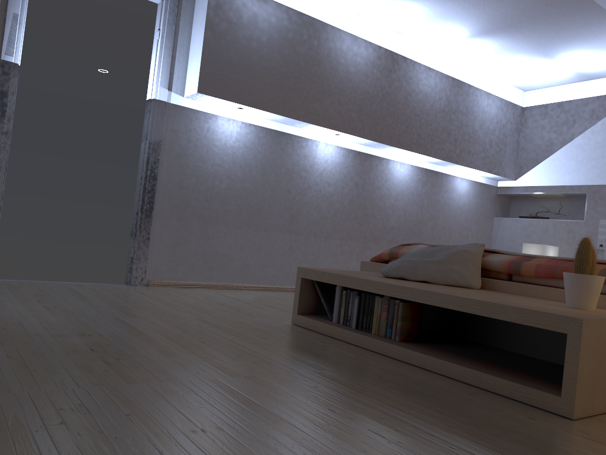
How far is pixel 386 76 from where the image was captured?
4.65 metres

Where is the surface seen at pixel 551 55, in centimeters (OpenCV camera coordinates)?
(228, -157, 482)

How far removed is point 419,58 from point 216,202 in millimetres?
2391

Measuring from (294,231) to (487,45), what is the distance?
244 cm

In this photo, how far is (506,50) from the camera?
4805mm

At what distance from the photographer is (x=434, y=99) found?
16.5 ft

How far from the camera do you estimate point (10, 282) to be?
3.12m

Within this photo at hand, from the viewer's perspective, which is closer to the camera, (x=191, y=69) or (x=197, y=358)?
(x=197, y=358)

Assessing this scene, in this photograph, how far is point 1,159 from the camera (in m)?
3.14

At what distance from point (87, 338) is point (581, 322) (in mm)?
1674

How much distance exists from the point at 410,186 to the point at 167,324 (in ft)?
11.1

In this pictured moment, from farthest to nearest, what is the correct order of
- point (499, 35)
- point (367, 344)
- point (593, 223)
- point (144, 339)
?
point (593, 223) → point (499, 35) → point (367, 344) → point (144, 339)

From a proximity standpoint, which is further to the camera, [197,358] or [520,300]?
[520,300]

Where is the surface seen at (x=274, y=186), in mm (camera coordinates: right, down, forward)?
(-229, -330, 4278)

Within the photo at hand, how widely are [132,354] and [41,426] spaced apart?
2.21 feet

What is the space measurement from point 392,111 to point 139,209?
2389 mm

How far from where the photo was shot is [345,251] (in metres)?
4.76

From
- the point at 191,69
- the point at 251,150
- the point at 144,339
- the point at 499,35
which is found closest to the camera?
the point at 144,339

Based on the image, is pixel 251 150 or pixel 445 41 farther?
pixel 445 41

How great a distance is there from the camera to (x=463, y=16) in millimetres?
4229

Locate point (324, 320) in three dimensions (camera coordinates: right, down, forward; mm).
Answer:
(106, 469, 2660)

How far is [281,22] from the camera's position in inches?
157

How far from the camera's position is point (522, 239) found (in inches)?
226
